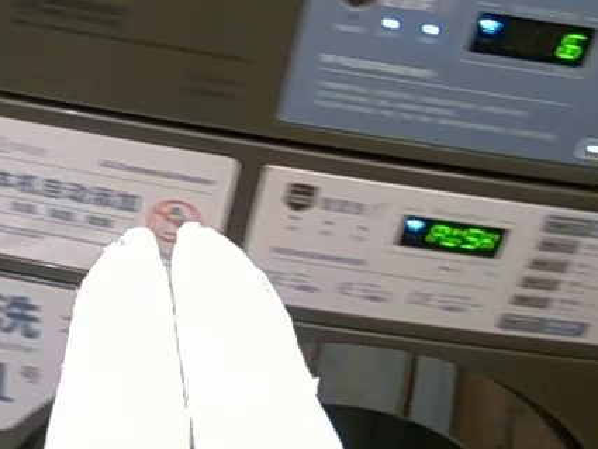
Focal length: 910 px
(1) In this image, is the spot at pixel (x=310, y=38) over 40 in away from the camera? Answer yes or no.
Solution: no
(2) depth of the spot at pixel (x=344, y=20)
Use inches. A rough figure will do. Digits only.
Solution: 22
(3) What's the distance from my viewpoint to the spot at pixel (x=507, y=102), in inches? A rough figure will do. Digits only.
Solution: 23
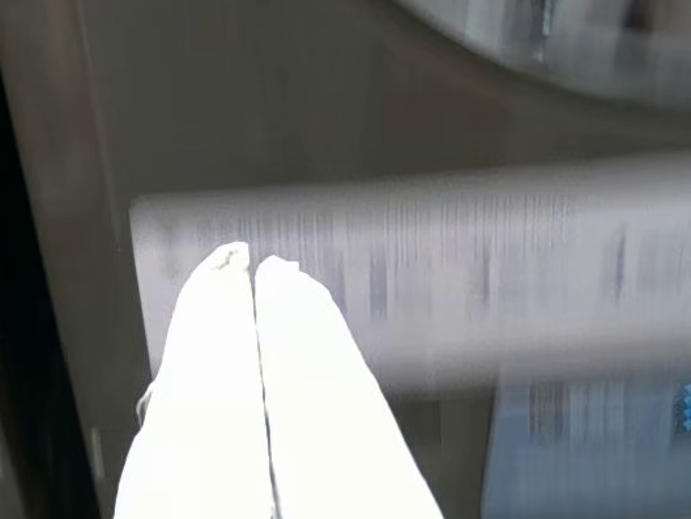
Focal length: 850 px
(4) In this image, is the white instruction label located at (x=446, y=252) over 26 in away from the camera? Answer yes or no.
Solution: no
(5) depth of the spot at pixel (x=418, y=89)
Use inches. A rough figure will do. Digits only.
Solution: 15
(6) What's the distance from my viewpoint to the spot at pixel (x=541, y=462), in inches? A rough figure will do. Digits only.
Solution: 19
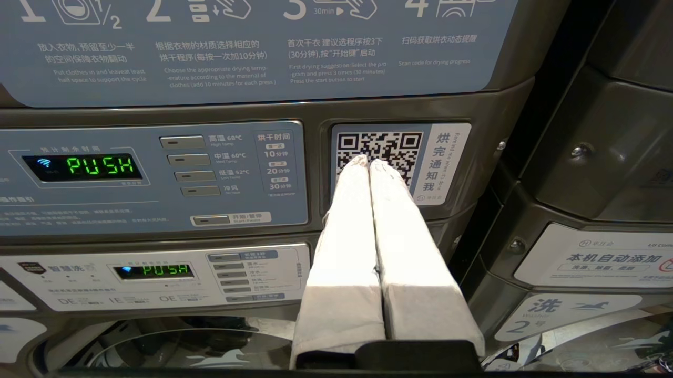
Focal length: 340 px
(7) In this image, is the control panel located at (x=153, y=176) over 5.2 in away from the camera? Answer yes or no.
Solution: yes
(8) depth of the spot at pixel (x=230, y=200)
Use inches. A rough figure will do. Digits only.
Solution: 11
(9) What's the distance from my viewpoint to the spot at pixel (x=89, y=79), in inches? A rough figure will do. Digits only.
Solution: 8
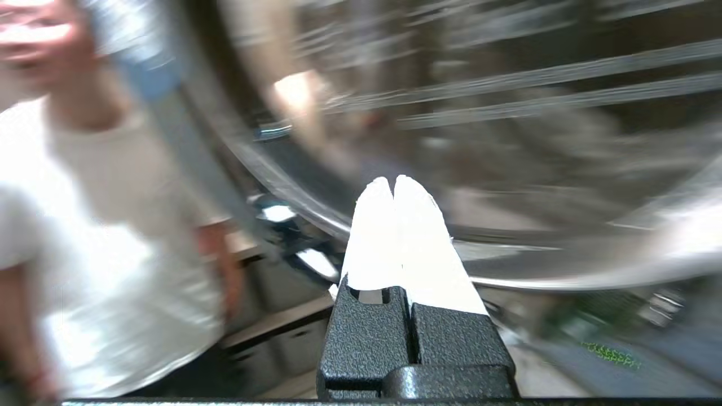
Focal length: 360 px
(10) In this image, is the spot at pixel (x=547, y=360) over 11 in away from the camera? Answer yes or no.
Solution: yes
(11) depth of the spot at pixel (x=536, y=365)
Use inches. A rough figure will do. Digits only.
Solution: 22
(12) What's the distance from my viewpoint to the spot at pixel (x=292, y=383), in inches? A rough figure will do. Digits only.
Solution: 63
